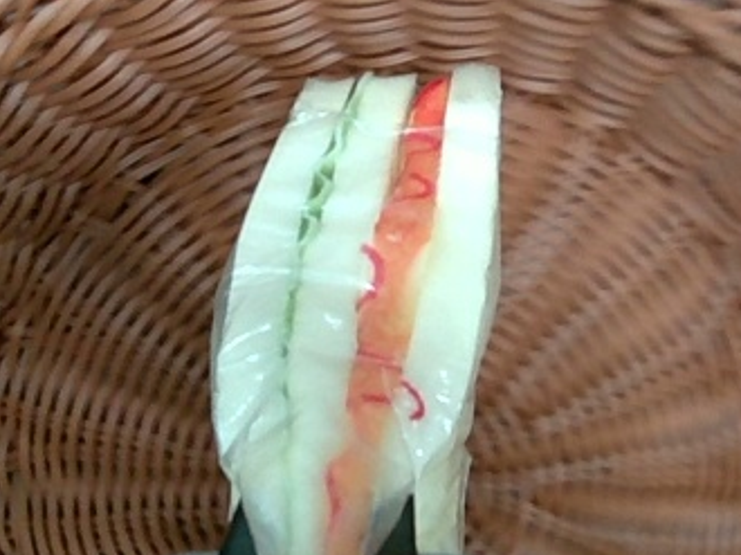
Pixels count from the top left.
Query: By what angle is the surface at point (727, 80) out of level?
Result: 57°
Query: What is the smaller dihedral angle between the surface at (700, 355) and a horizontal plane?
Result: 2°
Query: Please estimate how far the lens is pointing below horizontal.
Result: 80°
